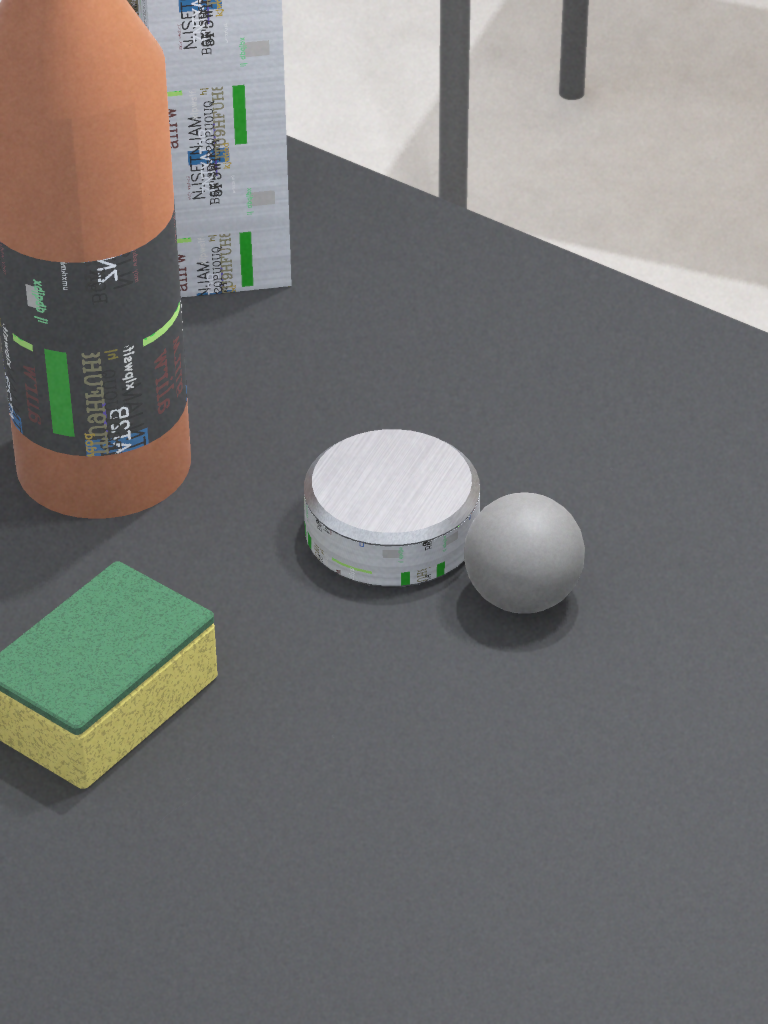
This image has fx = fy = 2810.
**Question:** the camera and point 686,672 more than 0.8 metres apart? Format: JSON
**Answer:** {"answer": true}

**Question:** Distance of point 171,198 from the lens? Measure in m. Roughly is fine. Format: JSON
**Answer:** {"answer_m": 1.3}

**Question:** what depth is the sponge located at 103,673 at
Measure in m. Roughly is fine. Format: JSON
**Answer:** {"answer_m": 1.2}

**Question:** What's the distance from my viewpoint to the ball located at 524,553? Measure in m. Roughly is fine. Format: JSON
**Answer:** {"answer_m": 1.3}

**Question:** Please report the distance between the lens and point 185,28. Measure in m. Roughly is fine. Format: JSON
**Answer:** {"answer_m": 1.4}

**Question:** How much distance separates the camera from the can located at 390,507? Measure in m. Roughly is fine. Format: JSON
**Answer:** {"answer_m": 1.3}

